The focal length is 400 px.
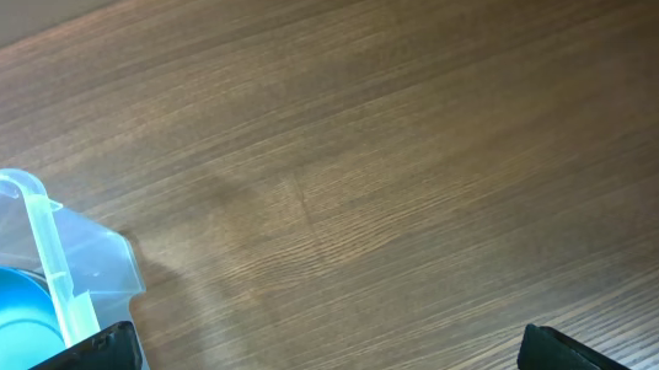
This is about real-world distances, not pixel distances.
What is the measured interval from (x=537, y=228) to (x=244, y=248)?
0.277 metres

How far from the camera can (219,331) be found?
0.361 m

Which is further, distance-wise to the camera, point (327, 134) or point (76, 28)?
point (76, 28)

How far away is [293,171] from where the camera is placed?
1.313 feet

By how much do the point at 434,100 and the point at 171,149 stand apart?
0.277 m

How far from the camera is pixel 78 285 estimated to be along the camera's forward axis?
276mm

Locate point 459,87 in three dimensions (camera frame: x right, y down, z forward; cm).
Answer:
(13.5, -10.1, 41.3)

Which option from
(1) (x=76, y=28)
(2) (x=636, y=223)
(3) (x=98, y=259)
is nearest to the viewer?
(3) (x=98, y=259)

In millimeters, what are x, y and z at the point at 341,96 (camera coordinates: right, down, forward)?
(13, -92, 420)

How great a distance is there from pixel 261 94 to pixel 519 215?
0.287 metres

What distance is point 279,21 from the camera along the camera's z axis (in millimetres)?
454

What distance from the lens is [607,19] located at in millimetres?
422

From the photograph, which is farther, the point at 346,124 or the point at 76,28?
the point at 76,28

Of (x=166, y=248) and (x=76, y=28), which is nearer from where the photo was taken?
(x=166, y=248)

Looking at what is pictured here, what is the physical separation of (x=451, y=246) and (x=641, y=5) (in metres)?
0.341

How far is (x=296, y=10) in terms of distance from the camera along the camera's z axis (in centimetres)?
45.6

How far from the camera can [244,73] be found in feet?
1.437

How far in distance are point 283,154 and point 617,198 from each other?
0.323m

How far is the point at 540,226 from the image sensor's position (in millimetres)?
364

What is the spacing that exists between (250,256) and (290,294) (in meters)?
0.053

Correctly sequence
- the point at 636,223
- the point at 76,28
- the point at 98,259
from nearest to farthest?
the point at 98,259 < the point at 636,223 < the point at 76,28

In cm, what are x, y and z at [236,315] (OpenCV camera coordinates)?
(-8.5, 11.9, 36.4)

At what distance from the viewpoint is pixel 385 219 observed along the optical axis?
14.88 inches
